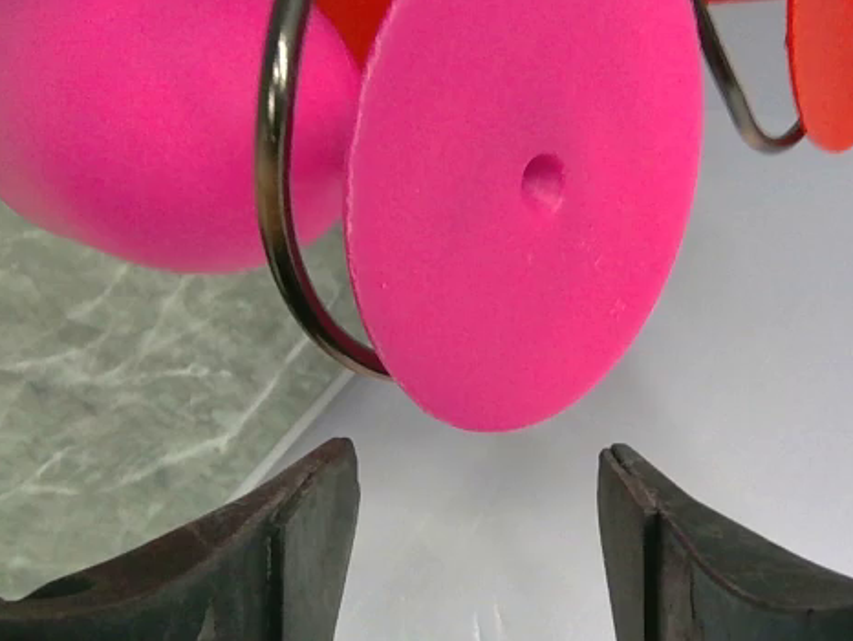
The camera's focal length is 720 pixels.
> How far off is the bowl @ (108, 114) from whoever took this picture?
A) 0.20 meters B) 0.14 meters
B
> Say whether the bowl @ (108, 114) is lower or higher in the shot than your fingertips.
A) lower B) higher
B
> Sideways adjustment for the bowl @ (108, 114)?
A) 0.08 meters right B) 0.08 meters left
B
